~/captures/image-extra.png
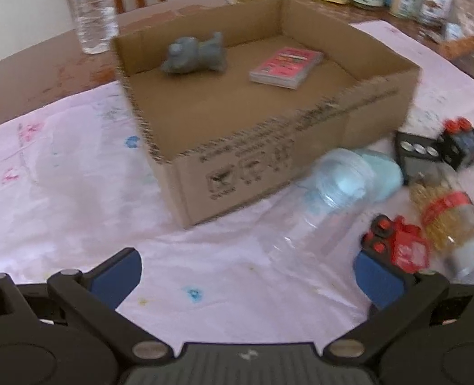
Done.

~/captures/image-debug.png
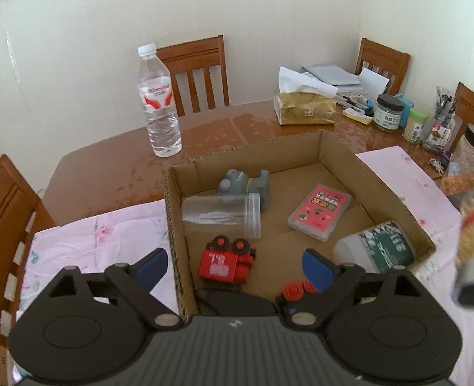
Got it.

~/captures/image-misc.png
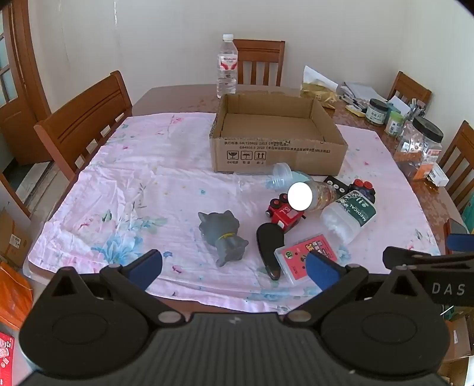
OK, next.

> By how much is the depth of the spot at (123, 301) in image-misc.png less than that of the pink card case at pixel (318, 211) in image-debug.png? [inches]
8.3
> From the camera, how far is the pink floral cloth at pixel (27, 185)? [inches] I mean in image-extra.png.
11.4
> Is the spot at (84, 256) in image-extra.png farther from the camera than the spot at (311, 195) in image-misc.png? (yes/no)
no
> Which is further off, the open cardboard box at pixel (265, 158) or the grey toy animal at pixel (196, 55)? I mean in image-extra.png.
grey toy animal
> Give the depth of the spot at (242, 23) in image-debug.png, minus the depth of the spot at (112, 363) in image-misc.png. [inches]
35.9
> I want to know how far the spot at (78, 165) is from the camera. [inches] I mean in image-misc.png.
19.3
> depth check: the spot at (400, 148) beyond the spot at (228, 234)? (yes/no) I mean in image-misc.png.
yes
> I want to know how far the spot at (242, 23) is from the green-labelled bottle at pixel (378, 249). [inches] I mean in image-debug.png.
46.8
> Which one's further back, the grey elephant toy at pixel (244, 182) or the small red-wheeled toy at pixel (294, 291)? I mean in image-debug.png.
grey elephant toy
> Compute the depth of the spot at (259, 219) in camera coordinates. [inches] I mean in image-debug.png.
9.7
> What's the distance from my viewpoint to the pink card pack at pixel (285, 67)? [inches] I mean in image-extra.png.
13.7
